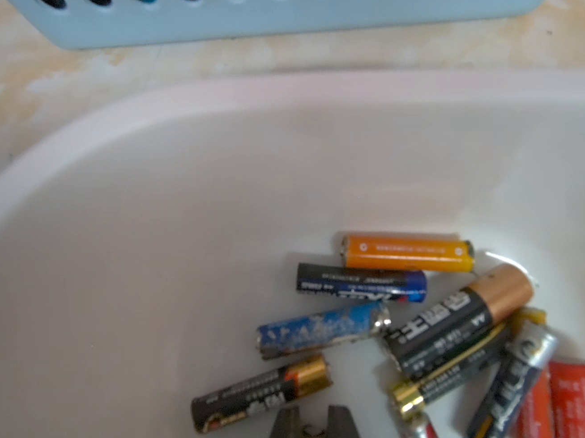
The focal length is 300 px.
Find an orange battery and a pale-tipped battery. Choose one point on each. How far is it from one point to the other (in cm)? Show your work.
Orange battery: pixel (368, 251), depth ≈ 10.1 cm
Pale-tipped battery: pixel (314, 331), depth ≈ 10.0 cm
Difference in the image plane ≈ 3.1 cm
Depth difference = 10.1 − 10.0 = 0.1 cm
Straight-line distance = √(difference in the image plane² + depth difference²) = √(3.1² + 0.1²) = 3.1 cm
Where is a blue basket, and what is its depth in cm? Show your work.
Location: (81, 17)
Edges: (27, 18), (479, 18)
Size in pixels = 479 − 27 = 452 px
Physical size ≈ 16.4 cm
Depth = focal length × physical size ÷ size in pixels = 300 × 16.4 ÷ 452 = 10.9 cm
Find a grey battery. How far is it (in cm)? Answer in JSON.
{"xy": [532, 348], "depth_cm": 9.4}
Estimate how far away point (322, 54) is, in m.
0.12
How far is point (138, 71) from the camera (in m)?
0.12
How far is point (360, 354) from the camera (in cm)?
10.5
